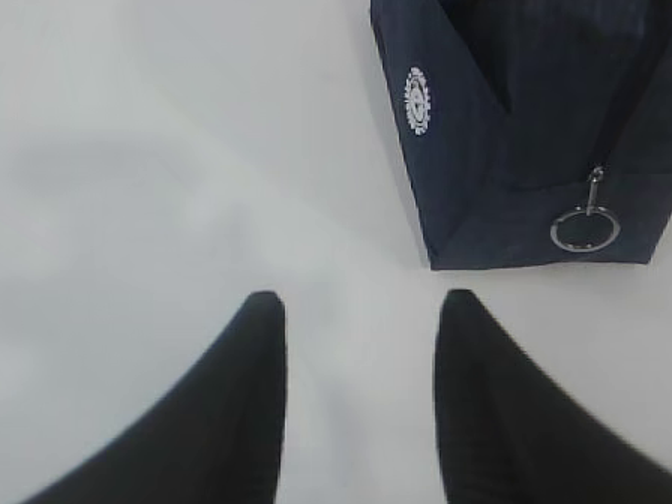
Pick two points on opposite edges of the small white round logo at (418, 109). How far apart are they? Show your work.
Physical size: about 3.4 cm
Edges: (410, 70), (424, 134)
Size in pixels = sqrt((424 - 410)^2 + (134 - 70)^2) = 66 px
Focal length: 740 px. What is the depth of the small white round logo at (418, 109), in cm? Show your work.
Distance = focal length * physical size / size in pixels = 740 * 3.4 / 66 = 38.1 cm
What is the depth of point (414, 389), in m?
0.336
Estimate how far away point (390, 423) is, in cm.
32.7
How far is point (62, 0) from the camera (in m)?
0.489
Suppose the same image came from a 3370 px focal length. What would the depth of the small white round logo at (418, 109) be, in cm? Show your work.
Distance = focal length * physical size / size in pixels = 3370 * 3.4 / 66 = 173.6 cm
